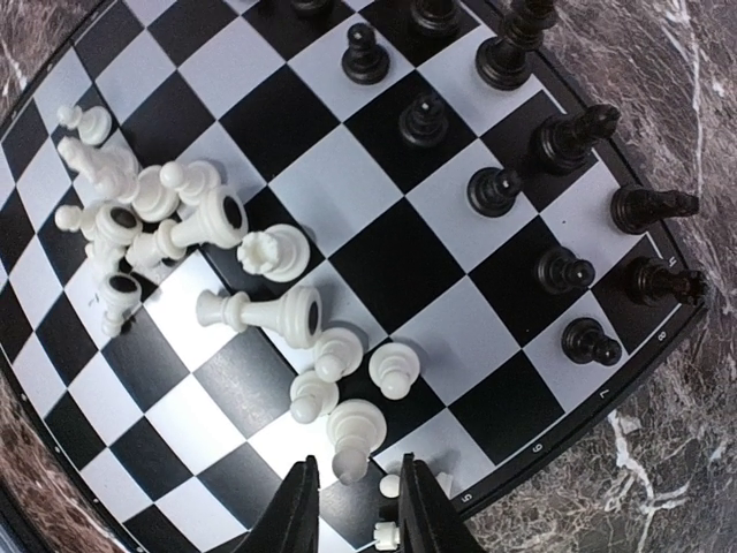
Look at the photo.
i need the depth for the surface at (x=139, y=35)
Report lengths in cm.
12.7 centimetres
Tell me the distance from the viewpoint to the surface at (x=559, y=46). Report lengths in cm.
12.9 centimetres
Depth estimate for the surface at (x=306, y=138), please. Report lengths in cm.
12.3 centimetres
